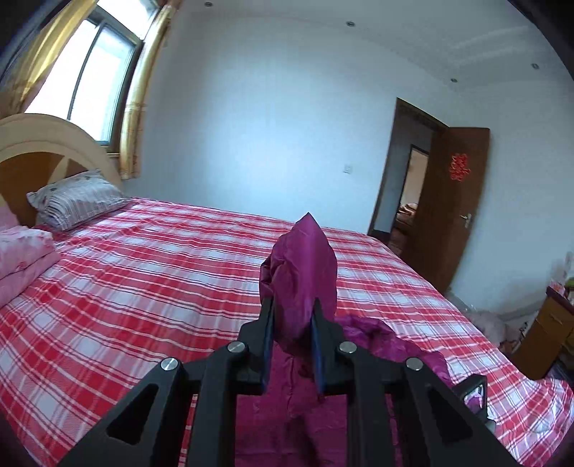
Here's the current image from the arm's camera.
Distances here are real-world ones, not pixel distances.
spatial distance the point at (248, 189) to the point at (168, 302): 1.6 meters.
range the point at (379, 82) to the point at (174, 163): 2.1 meters.
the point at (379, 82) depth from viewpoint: 1.6 meters.
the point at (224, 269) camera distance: 0.6 meters.
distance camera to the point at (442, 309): 0.6 meters.
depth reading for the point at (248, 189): 1.8 meters.
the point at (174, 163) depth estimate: 1.7 meters.
